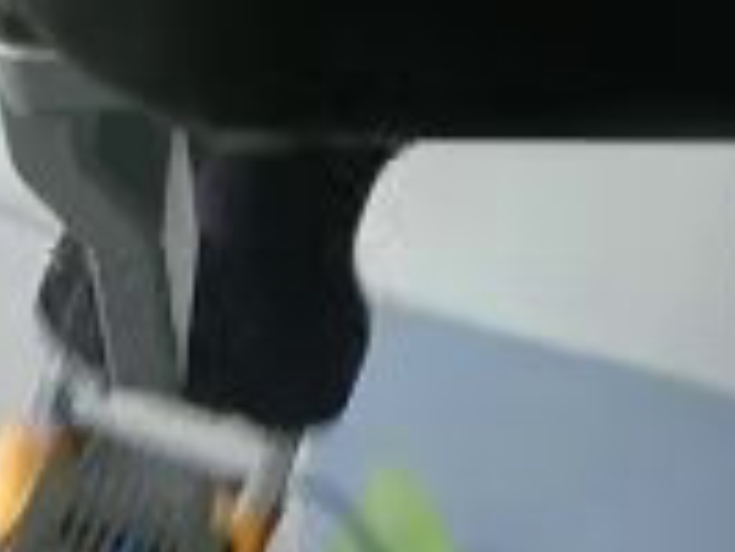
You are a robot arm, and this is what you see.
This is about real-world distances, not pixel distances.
spatial distance point (455, 251) to point (649, 460) = 0.8 feet.
point (577, 173) camera depth = 4.2 feet.
depth of point (649, 460) = 3.7 feet.
lens-to-point (455, 251) distance = 4.2 feet.
measured depth of point (433, 361) = 3.9 feet.
